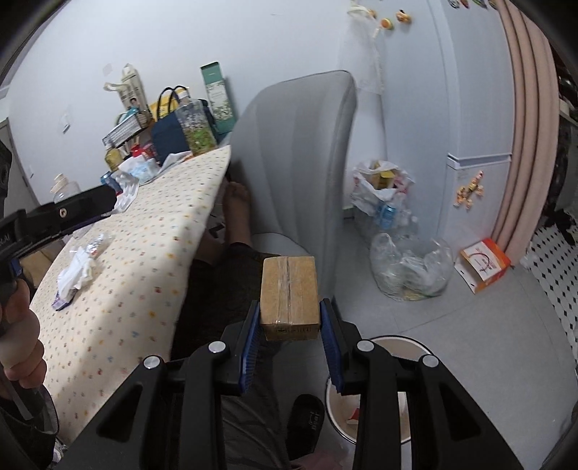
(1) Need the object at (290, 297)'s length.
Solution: ~4.9 cm.
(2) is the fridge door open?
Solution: no, it's shut
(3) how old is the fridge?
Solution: Can't tell the fridge's age from a photo.
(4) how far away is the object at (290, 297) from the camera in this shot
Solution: ~11.6 cm.
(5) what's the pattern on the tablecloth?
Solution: small scattered dots on a pale background
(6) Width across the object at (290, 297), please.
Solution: ~3.1 cm.
